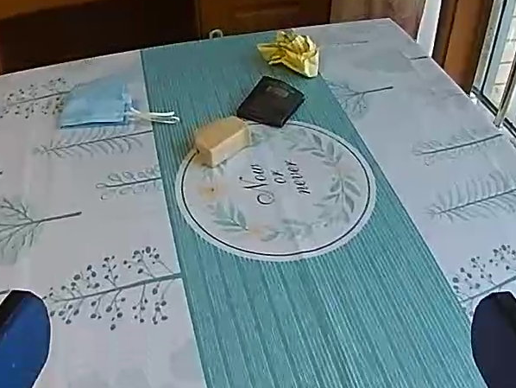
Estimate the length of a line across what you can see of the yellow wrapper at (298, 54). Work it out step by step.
Actual size ~ 7.6 cm
Endpoints: (266, 42), (319, 62)
Size in the image = sqrt((319 - 266)**2 + (62 - 42)**2) = 57 px
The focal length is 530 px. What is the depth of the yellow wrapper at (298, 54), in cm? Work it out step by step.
Distance = focal length * actual size / size in the image = 530 * 7.6 / 57 = 70.7 cm
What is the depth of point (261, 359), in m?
0.401
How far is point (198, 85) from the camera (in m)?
0.685
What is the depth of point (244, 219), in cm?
51.3
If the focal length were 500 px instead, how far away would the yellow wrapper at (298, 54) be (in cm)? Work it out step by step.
Distance = focal length * actual size / size in the image = 500 * 7.6 / 57 = 66.7 cm
